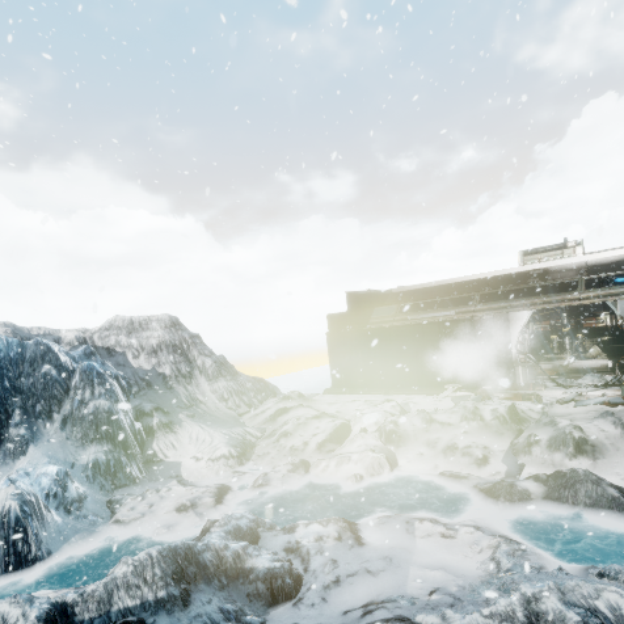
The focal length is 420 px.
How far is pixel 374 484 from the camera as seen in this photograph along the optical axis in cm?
1063

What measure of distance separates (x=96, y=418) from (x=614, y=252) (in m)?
19.3

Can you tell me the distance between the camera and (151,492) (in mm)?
11076

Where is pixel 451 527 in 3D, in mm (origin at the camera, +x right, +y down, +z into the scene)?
(2631, 4094, 7517)

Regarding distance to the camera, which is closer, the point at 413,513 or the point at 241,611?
the point at 241,611

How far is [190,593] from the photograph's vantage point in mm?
5786

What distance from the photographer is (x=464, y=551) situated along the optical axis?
6.83 metres

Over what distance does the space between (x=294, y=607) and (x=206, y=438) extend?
9367 mm

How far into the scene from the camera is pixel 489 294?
20.9 metres

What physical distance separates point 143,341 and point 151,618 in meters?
15.4

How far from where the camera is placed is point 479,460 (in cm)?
1025

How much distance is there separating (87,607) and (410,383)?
566 inches

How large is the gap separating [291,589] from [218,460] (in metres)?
7.39

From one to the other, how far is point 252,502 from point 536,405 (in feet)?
29.9

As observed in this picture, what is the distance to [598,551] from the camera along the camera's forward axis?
22.4 feet

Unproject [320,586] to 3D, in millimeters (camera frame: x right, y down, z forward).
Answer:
(134, 4351, 6266)

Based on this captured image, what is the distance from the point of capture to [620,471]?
879 centimetres

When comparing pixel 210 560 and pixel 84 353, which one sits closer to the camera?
pixel 210 560

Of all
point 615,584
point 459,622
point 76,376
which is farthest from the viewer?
point 76,376

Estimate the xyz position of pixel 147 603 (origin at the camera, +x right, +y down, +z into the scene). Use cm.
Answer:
(-221, 394, 538)

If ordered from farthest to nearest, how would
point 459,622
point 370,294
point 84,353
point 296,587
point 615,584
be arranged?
point 370,294 > point 84,353 > point 296,587 > point 615,584 > point 459,622

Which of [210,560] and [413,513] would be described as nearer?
[210,560]

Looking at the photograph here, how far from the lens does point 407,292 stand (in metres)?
20.7
